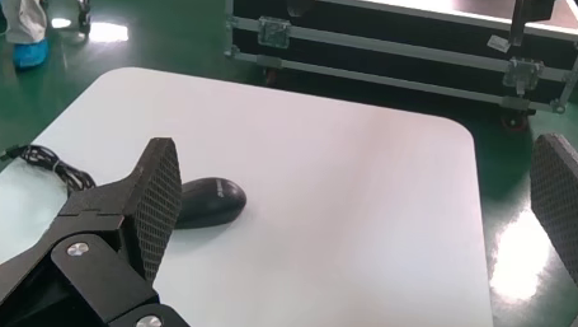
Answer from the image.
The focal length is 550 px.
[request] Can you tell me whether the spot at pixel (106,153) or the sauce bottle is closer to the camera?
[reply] No sauce bottle in view, so I can't say.
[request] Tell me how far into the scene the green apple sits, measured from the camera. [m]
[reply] This image doesn't seem to have a green apple in it.
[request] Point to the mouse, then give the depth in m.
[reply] (203,200), 0.63m
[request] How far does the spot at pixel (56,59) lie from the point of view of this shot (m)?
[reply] About 2.33m.
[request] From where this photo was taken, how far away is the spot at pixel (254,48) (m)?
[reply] About 2.02m.
